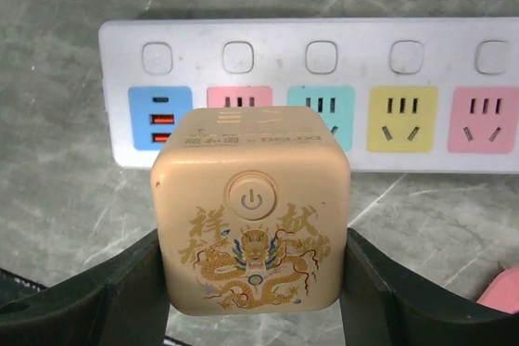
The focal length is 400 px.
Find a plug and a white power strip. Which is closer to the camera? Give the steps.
Plug: pixel (249, 173), depth ≈ 10.9 cm
White power strip: pixel (443, 94), depth ≈ 20.2 cm
Compare the depths: 10.9 < 20.2
Closer: plug
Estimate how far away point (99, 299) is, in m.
0.08
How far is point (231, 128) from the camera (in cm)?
12.6
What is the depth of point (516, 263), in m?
0.26
